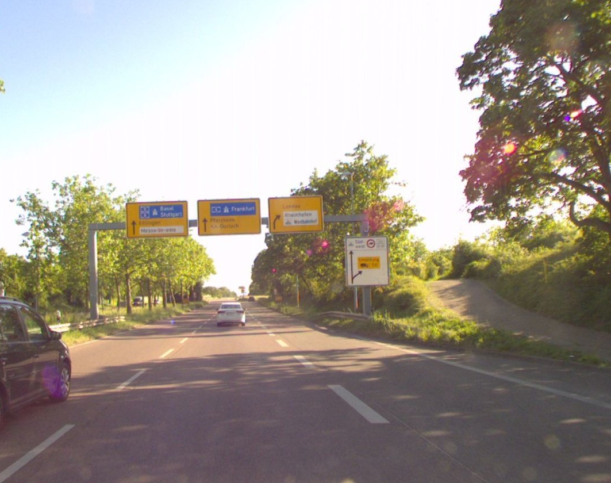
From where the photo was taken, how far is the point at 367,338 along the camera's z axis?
74.9ft

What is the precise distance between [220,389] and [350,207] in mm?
31335

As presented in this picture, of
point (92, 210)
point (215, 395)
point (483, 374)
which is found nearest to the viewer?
point (215, 395)

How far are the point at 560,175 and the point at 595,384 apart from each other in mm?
13426

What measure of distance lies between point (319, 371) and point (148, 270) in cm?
4744

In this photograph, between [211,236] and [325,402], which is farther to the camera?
[211,236]

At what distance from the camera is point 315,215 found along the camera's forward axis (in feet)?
103

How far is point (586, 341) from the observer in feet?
52.4

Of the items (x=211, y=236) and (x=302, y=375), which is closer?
(x=302, y=375)

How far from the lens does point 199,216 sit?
30.5m

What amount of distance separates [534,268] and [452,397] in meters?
18.3

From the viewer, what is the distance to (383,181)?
133 ft

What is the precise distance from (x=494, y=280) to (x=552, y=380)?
70.6 feet

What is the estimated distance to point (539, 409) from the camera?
8.13 metres

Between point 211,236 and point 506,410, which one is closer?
point 506,410

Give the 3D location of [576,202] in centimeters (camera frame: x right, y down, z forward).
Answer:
(959, -130, 2228)

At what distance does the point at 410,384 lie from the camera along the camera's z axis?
10.4 m

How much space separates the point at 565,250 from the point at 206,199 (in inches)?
692

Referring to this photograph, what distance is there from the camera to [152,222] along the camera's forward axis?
30.1 metres

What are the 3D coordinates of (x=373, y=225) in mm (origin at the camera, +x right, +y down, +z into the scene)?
(4080, -949, 37643)

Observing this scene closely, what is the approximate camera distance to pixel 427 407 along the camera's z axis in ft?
26.9

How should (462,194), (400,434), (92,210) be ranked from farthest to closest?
(92,210)
(462,194)
(400,434)

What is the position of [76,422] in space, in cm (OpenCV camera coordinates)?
(-297, 230, 666)
